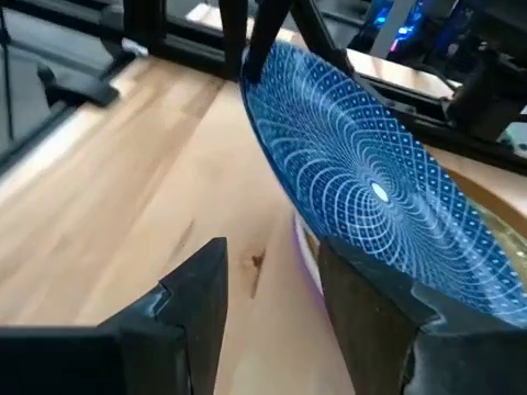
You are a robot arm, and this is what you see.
Projected onto the approach axis, the distance from the fingertips to the blue patterned plate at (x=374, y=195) comes to 3.3in.
Compared with the jaws, the blue patterned plate is off to the right.
